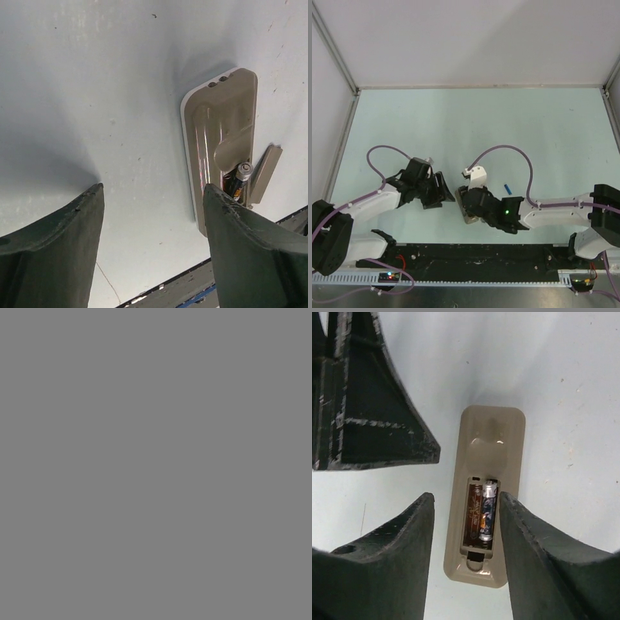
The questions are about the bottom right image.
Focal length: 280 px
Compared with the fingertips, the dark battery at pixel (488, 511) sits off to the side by 1.6 cm right.
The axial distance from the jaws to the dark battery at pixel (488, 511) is 1.9 cm.
